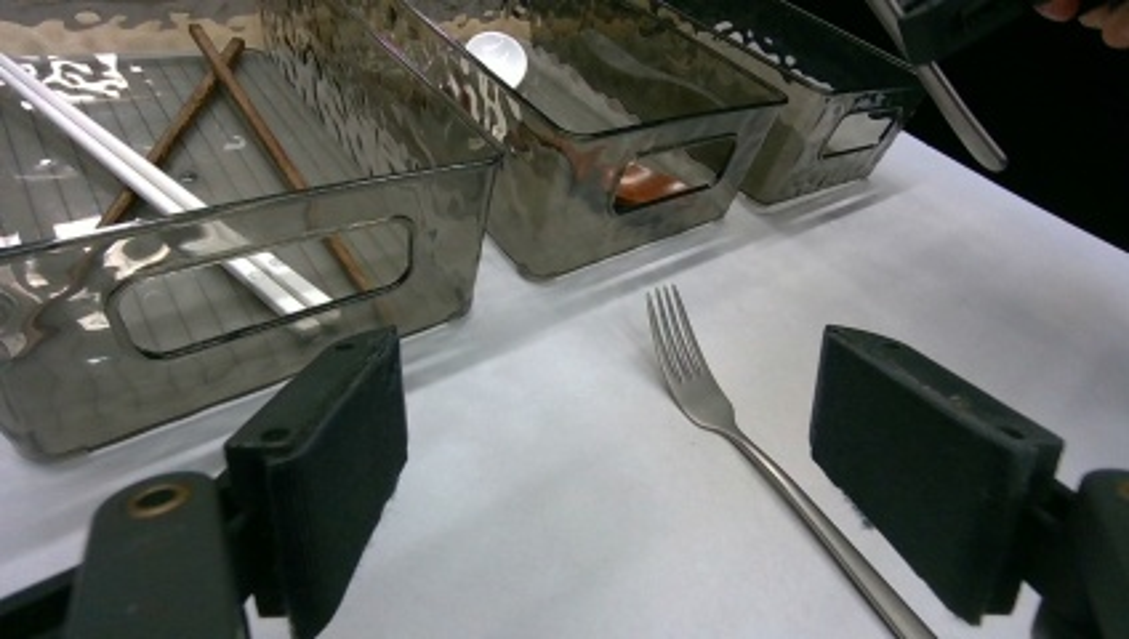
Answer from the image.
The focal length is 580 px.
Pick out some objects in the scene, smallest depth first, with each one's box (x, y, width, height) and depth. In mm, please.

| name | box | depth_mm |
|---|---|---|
| gray transparent plastic bin | [0, 0, 501, 458] | 147 |
| white chopstick | [0, 53, 330, 261] | 217 |
| silver metal fork | [647, 285, 288, 354] | 240 |
| gray transparent plastic bin | [346, 0, 437, 280] | 243 |
| brown wooden chopstick | [189, 24, 184, 269] | 244 |
| brown wooden chopstick | [99, 37, 146, 189] | 298 |
| gray transparent plastic bin | [634, 0, 290, 205] | 329 |

